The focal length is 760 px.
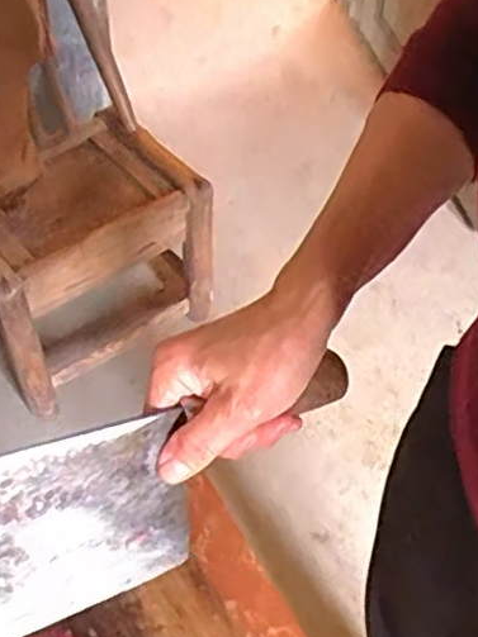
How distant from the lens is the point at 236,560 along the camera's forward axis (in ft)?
1.689

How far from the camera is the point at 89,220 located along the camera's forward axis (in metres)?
1.151

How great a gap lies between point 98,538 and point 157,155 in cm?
94.0

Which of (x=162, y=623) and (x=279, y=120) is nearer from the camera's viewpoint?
(x=162, y=623)

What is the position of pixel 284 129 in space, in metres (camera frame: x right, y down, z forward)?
(0.105, -0.443, 1.772)

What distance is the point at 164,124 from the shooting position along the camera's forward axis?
1746mm

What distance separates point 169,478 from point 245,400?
0.060 metres

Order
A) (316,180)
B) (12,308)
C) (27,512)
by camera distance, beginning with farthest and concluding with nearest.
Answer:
1. (316,180)
2. (12,308)
3. (27,512)

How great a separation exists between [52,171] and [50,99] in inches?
4.66

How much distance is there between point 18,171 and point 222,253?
489mm

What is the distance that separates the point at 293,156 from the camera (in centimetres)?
171.1

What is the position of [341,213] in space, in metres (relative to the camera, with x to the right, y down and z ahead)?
(0.054, -0.056, 0.406)

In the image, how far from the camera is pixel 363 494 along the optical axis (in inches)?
47.65

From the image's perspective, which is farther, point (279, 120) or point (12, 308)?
point (279, 120)

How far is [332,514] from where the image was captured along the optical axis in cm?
118.4

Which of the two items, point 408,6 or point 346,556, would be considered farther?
point 408,6

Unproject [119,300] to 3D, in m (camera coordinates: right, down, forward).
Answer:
(-0.225, -0.034, 1.413)

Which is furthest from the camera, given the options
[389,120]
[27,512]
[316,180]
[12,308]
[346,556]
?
[316,180]

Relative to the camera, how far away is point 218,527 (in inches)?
20.75

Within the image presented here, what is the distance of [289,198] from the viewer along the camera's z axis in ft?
5.370

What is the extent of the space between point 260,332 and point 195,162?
1.367 m

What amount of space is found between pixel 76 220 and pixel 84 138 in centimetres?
20.2

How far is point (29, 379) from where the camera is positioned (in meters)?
1.168
